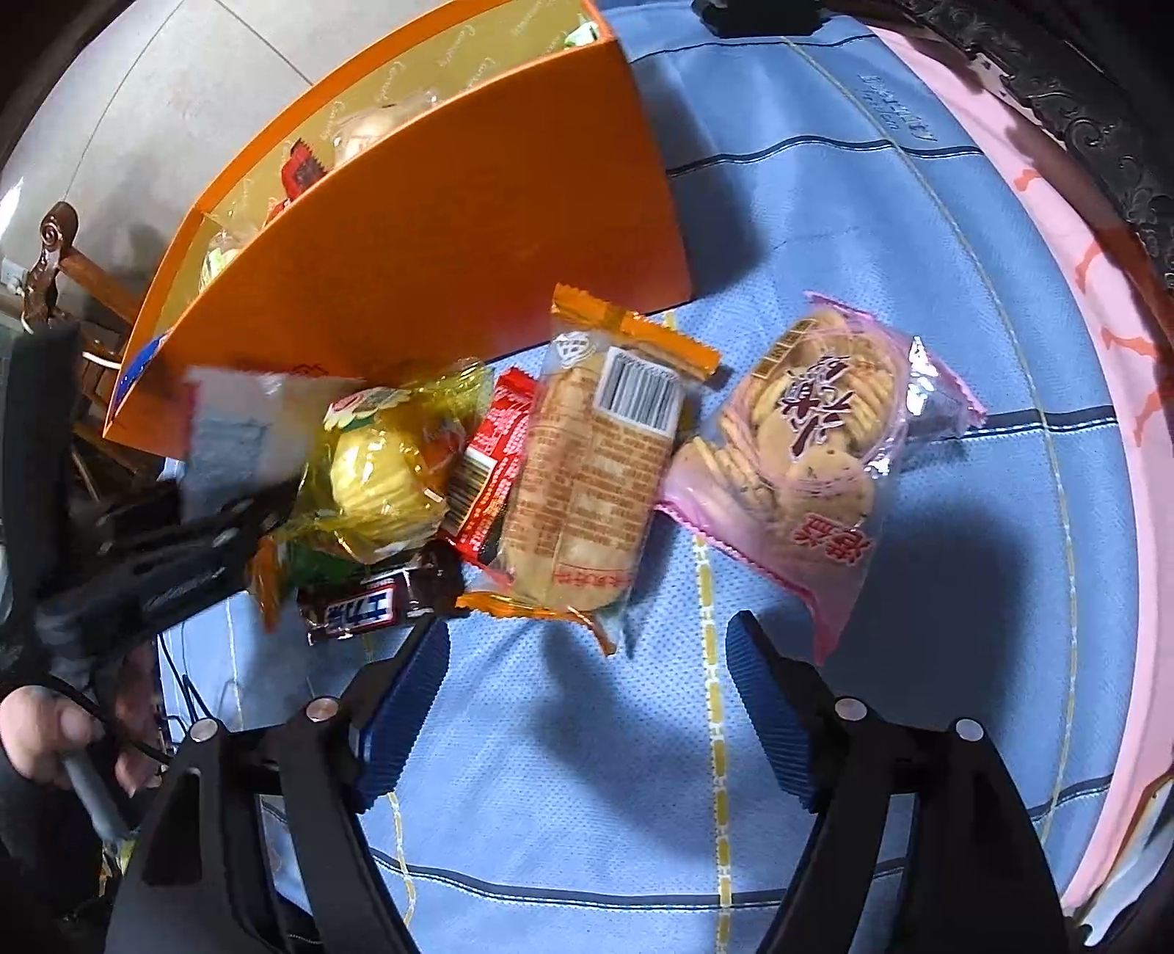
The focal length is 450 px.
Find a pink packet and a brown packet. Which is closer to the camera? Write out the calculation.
Pink packet: at (789, 475), depth ≈ 11.0 cm
Brown packet: at (617, 372), depth ≈ 13.0 cm
Comparison: 11.0 < 13.0
Closer: pink packet
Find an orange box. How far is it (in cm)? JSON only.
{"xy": [430, 253], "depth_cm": 11.6}
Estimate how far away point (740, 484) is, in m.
0.12
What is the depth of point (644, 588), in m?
0.15
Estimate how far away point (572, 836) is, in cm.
13.9
